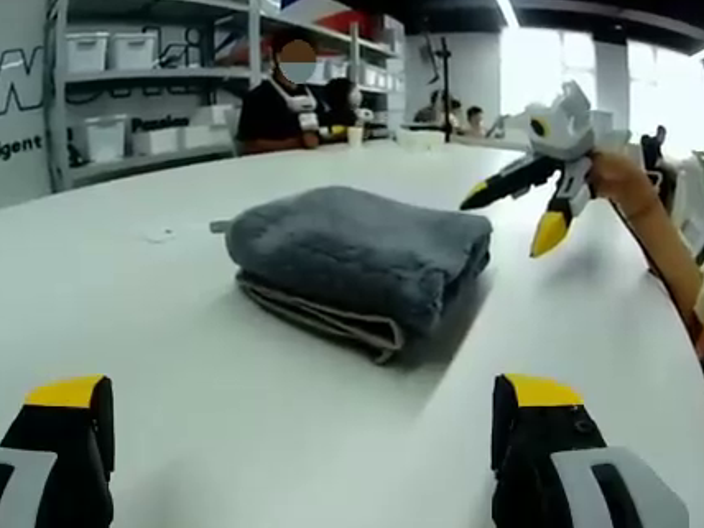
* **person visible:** Yes
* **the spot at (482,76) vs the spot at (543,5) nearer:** spot at (543,5)
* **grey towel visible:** Yes
